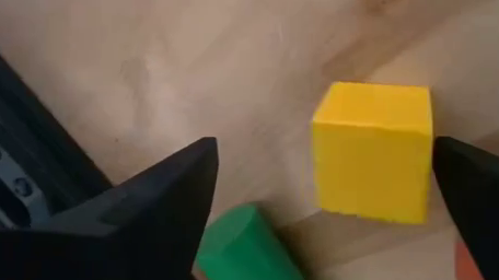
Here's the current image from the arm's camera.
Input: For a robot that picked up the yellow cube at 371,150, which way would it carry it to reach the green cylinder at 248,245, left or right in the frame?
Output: left
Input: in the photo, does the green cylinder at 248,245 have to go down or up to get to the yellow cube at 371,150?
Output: up
